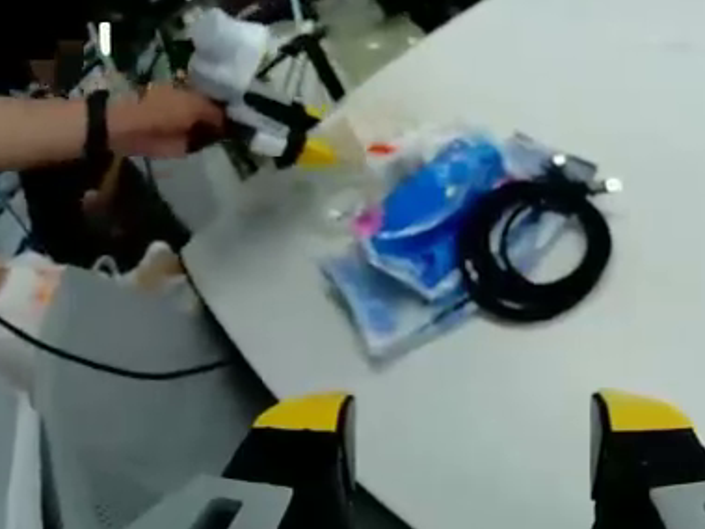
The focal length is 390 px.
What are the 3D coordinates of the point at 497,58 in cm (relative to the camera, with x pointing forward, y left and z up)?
(48.2, -19.7, 29.6)

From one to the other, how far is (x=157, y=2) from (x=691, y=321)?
5502 millimetres

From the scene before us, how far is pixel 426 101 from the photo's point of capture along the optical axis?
48.1 cm

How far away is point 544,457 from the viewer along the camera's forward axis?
171mm

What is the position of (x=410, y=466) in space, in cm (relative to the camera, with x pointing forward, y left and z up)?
(20.7, -2.6, -11.8)

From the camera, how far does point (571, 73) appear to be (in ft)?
1.223

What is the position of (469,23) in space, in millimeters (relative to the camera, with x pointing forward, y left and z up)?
(649, -209, 477)

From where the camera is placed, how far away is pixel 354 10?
3961 mm

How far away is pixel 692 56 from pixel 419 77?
0.401 m

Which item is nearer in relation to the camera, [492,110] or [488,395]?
[488,395]

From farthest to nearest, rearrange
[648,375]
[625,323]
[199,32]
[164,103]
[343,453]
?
[164,103], [199,32], [625,323], [648,375], [343,453]

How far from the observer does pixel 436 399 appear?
0.743 feet

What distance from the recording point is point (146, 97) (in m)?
0.322

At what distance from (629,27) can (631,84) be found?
19.6 cm

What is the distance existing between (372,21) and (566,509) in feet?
15.739

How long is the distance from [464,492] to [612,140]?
1.000 feet

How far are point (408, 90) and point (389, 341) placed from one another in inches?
16.31

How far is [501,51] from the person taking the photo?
49.4 centimetres

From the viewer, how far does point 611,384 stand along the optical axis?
0.173m

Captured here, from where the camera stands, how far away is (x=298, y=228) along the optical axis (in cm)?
42.4

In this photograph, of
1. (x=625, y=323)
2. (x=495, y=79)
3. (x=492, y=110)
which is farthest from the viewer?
(x=495, y=79)

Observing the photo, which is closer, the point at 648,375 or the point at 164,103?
the point at 648,375

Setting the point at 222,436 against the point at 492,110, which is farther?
the point at 492,110
